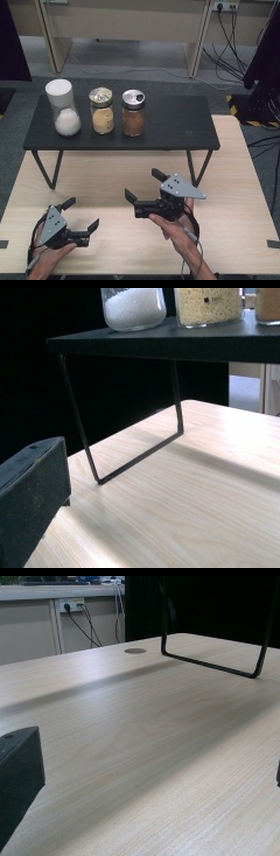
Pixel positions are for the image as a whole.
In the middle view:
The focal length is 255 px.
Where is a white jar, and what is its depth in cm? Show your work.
Location: (133, 306)
Endpoints: (103, 310), (166, 310)
Size in pixels = 166 - 103 = 63 px
Real size ≈ 6.5 cm
Distance from the camera = focal length * real size / size in pixels = 255 * 6.5 / 63 = 26.3 cm
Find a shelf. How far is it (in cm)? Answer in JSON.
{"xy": [270, 343], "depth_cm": 13.4}
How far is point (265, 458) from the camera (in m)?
0.403
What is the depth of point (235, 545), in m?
0.270
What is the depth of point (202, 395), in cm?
148.4
